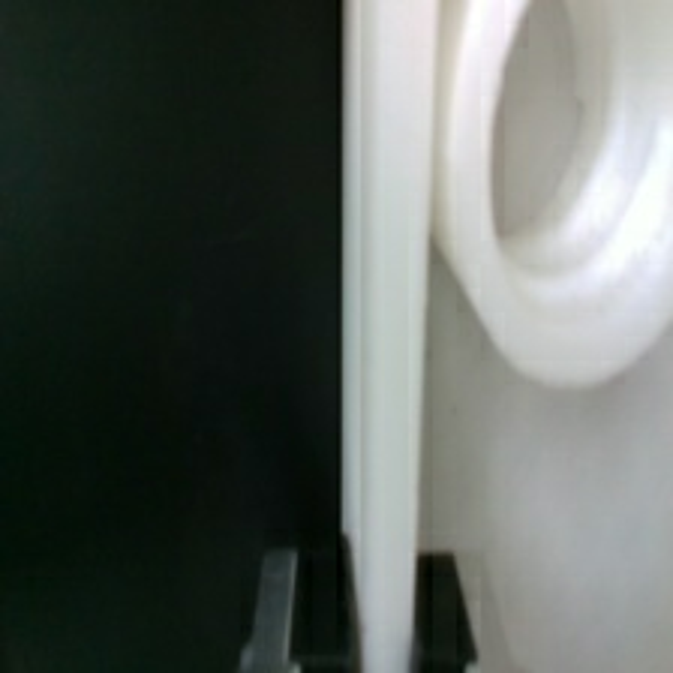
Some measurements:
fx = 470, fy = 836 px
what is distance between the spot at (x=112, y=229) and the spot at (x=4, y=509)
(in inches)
1.6in.
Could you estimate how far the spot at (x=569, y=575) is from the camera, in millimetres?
123mm.
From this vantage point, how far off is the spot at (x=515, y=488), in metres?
0.112m.
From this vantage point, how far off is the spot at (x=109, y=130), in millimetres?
92mm.
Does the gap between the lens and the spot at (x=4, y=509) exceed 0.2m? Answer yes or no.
No.
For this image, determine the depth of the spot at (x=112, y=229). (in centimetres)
9.5cm.
